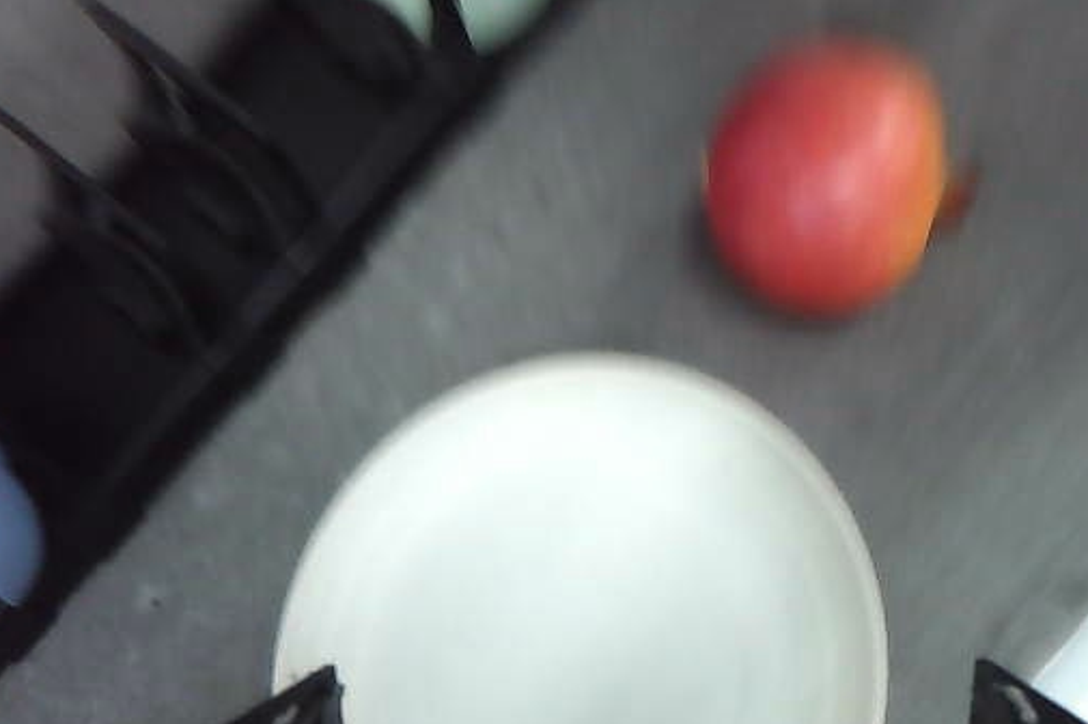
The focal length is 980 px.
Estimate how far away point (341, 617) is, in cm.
34.1
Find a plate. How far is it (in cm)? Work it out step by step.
Location: (580, 653)
Edges: (274, 664), (886, 664)
Apparent size = 886 - 274 = 612 px
Physical size ≈ 20.2 cm
Distance = focal length * physical size / apparent size = 980 * 20.2 / 612 = 32.3 cm
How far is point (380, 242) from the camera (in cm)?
39.0
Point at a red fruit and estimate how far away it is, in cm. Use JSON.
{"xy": [828, 175], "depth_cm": 29.1}
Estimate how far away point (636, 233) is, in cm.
36.9
